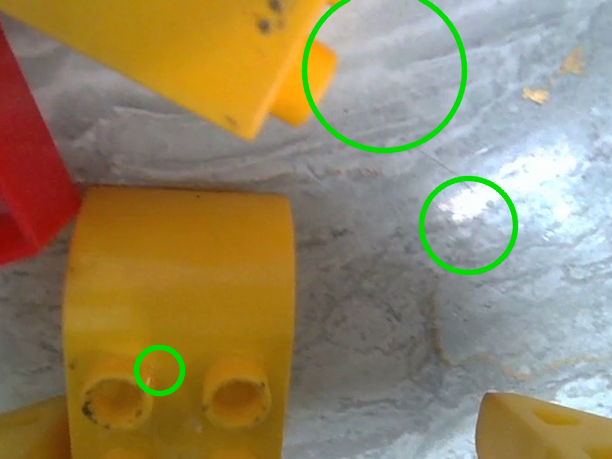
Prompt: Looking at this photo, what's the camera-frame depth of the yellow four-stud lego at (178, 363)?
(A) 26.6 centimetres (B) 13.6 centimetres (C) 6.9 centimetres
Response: C

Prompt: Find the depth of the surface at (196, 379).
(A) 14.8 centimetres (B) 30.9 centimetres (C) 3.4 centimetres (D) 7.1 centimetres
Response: D

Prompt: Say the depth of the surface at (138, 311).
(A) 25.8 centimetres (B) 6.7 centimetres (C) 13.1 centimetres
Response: B

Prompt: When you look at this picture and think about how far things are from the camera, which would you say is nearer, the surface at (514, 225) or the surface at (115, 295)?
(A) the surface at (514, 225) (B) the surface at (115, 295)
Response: B

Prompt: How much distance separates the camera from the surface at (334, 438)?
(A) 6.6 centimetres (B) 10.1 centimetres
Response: B

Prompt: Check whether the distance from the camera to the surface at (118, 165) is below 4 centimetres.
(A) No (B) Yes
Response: A

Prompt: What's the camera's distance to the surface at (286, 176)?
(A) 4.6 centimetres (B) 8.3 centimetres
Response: B

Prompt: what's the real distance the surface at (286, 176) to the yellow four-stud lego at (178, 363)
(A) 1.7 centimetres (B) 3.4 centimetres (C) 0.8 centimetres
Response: B

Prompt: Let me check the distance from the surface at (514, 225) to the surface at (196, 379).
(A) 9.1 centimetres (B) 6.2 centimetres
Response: B

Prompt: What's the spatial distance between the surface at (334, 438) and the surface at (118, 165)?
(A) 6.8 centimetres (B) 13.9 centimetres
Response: A

